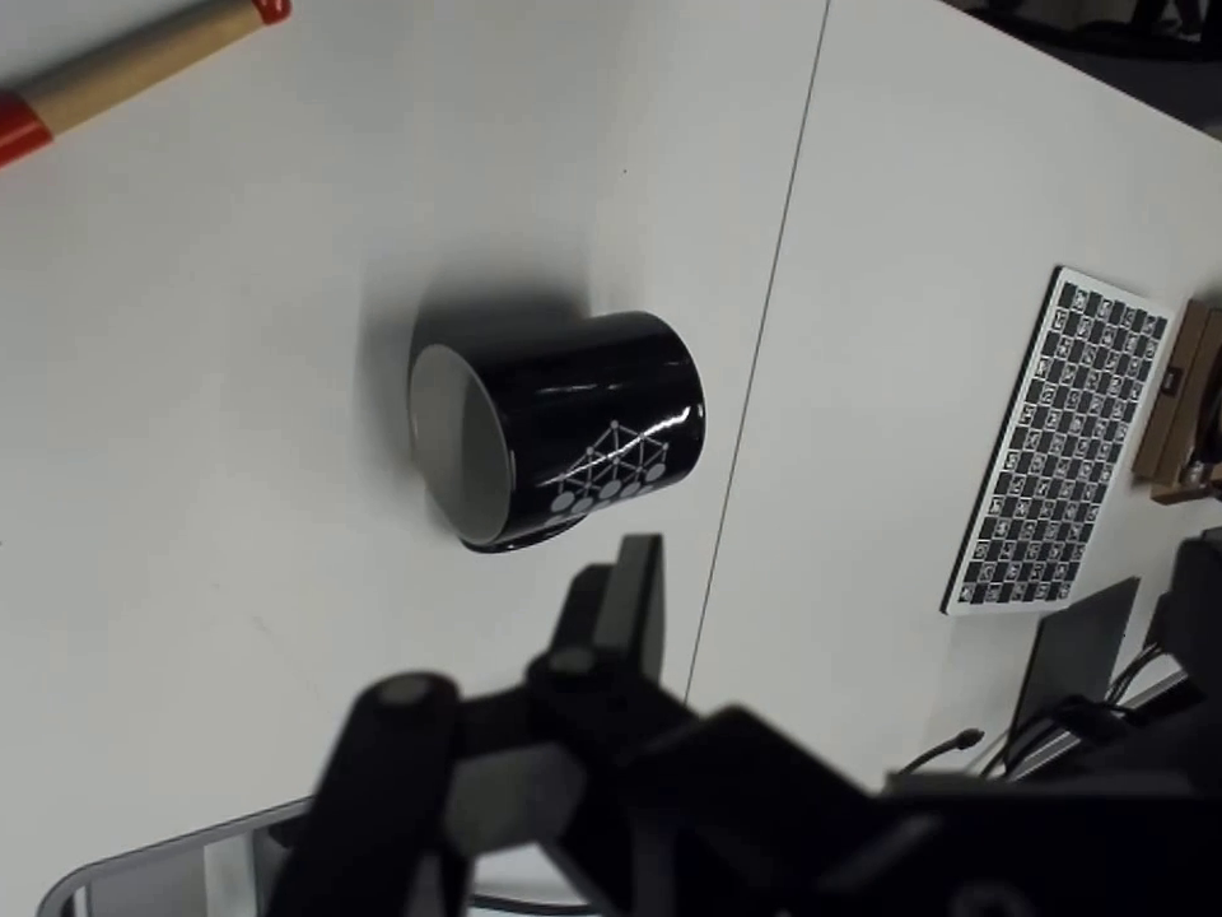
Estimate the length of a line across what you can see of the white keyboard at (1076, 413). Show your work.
True span: about 29.5 cm
Endpoints: (1011, 609), (1119, 288)
Span in the image = sqrt((1119 - 1011)^2 + (609 - 288)^2) = 339 px
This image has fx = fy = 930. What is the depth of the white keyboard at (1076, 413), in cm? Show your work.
Distance from the camera = focal length * true span / span in the image = 930 * 29.5 / 339 = 80.9 cm
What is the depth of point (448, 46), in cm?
35.1
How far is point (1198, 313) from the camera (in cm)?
90.9
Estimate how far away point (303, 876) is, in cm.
8.4
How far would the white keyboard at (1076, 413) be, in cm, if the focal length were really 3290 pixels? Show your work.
Distance from the camera = focal length * true span / span in the image = 3290 * 29.5 / 339 = 286.3 cm
